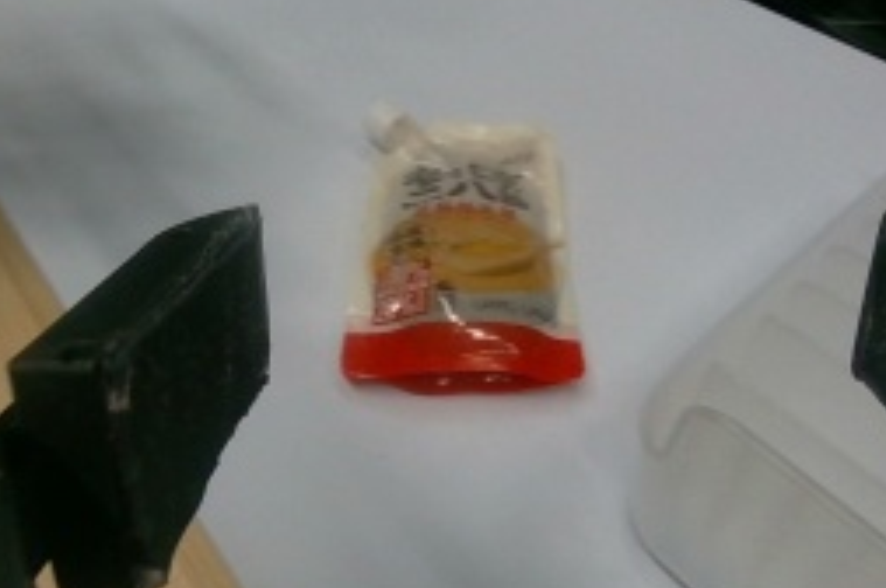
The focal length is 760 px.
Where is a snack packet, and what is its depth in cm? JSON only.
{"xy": [464, 327], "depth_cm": 28.3}
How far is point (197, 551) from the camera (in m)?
0.24
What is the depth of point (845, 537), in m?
0.17
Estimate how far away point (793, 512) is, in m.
0.17
